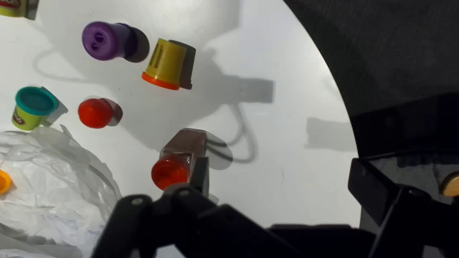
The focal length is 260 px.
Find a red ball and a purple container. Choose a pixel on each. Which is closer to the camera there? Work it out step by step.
Red ball: at (94, 108), depth ~ 36.7 cm
Purple container: at (109, 38), depth ~ 31.0 cm
Compare the depths: 31.0 < 36.7
Closer to the camera: purple container
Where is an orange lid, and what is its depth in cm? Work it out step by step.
Position in the image: (161, 83)
Edge pixels: (141, 75), (178, 89)
Size in the image = sqrt((178 - 141)**2 + (89 - 75)**2) = 40 px
True size ~ 4.9 cm
Depth = focal length * true size / size in the image = 260 * 4.9 / 40 = 31.9 cm
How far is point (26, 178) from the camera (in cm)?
47.9
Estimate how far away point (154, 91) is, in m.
0.391
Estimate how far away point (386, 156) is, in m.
1.217
